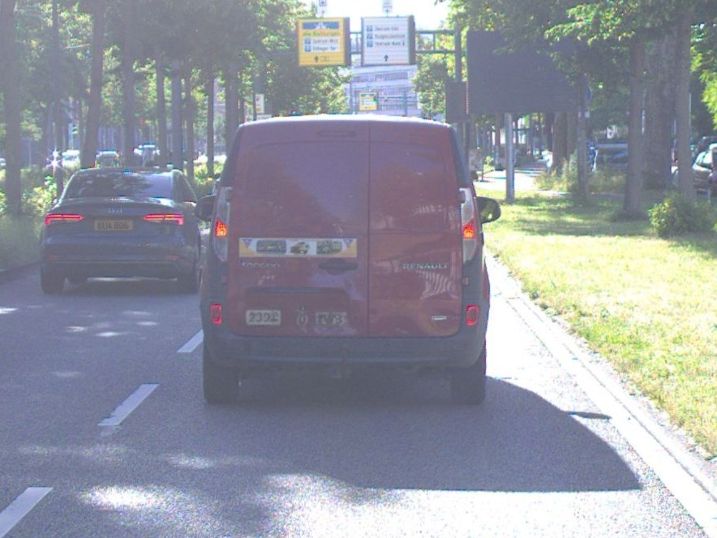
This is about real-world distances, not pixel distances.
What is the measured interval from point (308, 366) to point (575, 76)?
183ft

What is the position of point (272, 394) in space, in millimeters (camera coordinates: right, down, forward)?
(-513, 743, 16602)

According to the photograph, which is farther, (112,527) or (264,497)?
(264,497)

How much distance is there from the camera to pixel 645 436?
51.7ft

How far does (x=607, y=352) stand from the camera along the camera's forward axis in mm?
22002

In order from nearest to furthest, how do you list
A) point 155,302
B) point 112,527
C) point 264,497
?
point 112,527, point 264,497, point 155,302

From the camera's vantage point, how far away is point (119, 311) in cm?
2749

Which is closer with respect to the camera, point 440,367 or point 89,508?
point 89,508

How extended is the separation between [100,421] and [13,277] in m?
16.2

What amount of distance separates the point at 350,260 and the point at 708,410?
2.22 metres

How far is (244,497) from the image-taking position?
41.8 ft

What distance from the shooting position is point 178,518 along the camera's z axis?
12.0 metres

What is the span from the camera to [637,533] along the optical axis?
11.5 m

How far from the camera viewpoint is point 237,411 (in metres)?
16.4

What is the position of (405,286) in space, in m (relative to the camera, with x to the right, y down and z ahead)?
(0.28, 0.10, 16.03)

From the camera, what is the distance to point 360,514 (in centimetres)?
1209

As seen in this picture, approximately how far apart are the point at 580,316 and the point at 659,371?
684 cm

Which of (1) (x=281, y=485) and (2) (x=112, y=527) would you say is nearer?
(2) (x=112, y=527)

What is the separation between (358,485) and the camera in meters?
13.2

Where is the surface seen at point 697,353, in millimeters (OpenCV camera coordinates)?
(2512, 621, 20588)

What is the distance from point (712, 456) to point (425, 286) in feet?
7.74

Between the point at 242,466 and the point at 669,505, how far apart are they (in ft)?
7.93

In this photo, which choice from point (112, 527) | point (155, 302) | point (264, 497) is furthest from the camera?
point (155, 302)
